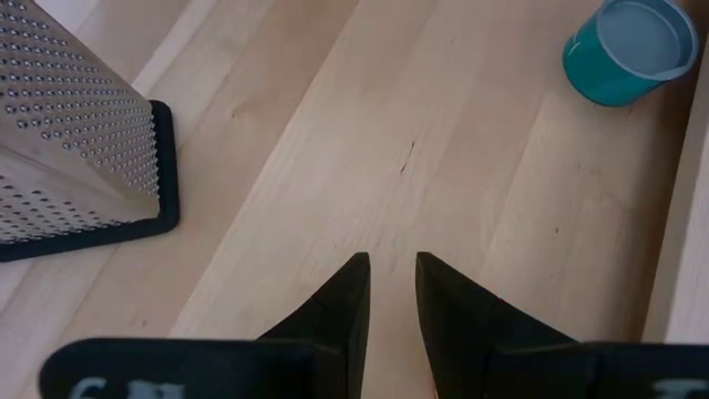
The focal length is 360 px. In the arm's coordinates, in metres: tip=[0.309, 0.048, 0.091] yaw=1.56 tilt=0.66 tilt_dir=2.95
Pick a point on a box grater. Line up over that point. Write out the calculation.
Box grater: at (90, 173)
Where the gripper would land: (353, 287)
Error right in the picture ≈ -0.110 m
Error up in the picture ≈ 0.037 m
Picture right, in the arm's axes = (cos(yaw), sin(yaw)) = (cos(1.56), sin(1.56)) = (0.011, 1.000)
Picture up, in the arm's axes = (-sin(yaw), cos(yaw)) = (-1.000, 0.011)
Move = error right * picture right + error up * picture up = -0.110 * (0.011, 1.000) + 0.037 * (-1.000, 0.011) = (-0.038, -0.110) m
Goal = tip + move = (0.309, 0.048) + (-0.038, -0.110) = (0.271, -0.062) m
Length of the move = sqrt((-0.038)^2 + (-0.110)^2) = 0.116 m
Already lined up (within 0.02 m)? 0.116 >= 0.02, so no
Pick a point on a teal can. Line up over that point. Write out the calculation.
Teal can: at (632, 50)
Where the gripper would land: (353, 287)
Error right in the picture ≈ 0.168 m
Error up in the picture ≈ 0.142 m
Picture right, in the arm's axes = (cos(yaw), sin(yaw)) = (cos(1.56), sin(1.56)) = (0.011, 1.000)
Picture up, in the arm's axes = (-sin(yaw), cos(yaw)) = (-1.000, 0.011)
Move = error right * picture right + error up * picture up = 0.168 * (0.011, 1.000) + 0.142 * (-1.000, 0.011) = (-0.140, 0.170) m
Goal = tip + move = (0.309, 0.048) + (-0.140, 0.170) = (0.169, 0.218) m
Length of the move = sqrt((-0.140)^2 + 0.170^2) = 0.220 m
Already lined up (within 0.02 m)? 0.220 >= 0.02, so no
